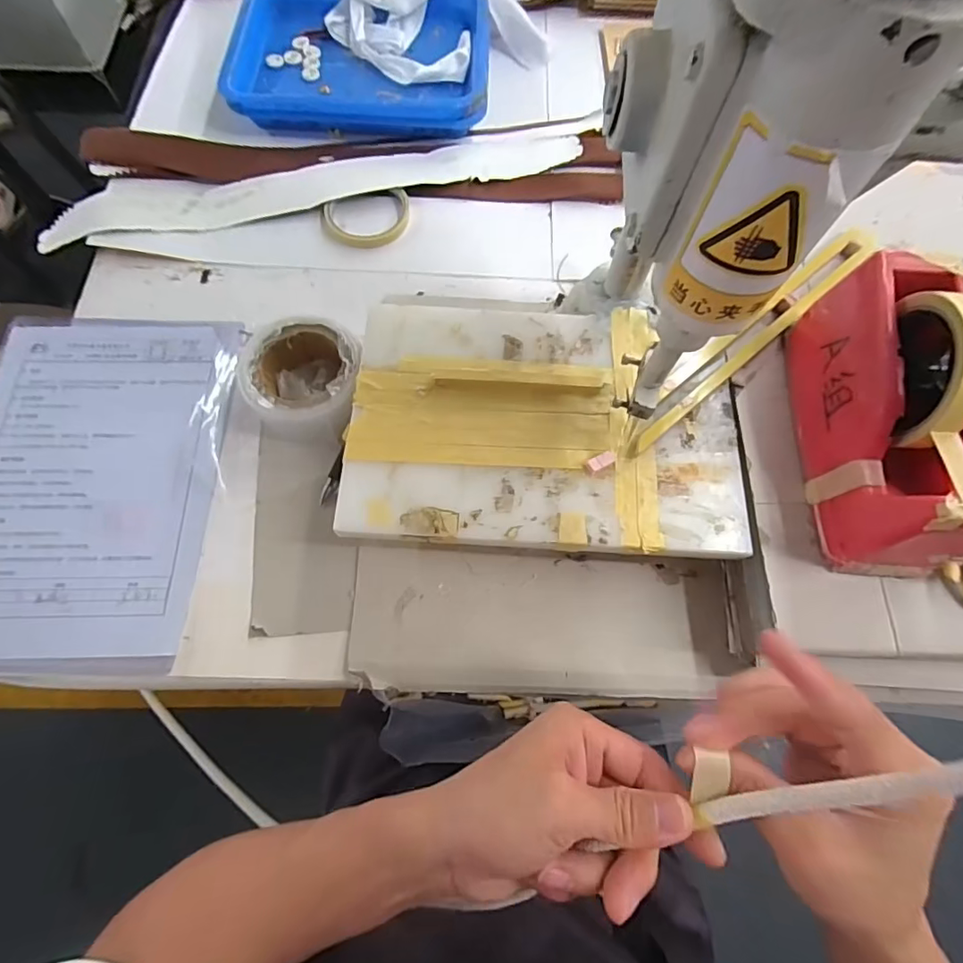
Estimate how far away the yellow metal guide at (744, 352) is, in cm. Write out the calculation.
Opposite edges: (626, 446), (866, 235)
Actual size ~ 26.4 cm
Size in the image = sqrt((866 - 626)**2 + (446 - 235)**2) = 320 px
Focal length ~ 510 px
Depth = focal length * actual size / size in the image = 510 * 26.4 / 320 = 42.1 cm
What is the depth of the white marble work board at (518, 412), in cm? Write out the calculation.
Opposite edges: (345, 433), (740, 457)
Actual size ~ 30.6 cm
Size in the image = sqrt((740 - 345)**2 + (457 - 433)**2) = 396 px
Depth = focal length * actual size / size in the image = 510 * 30.6 / 396 = 39.4 cm
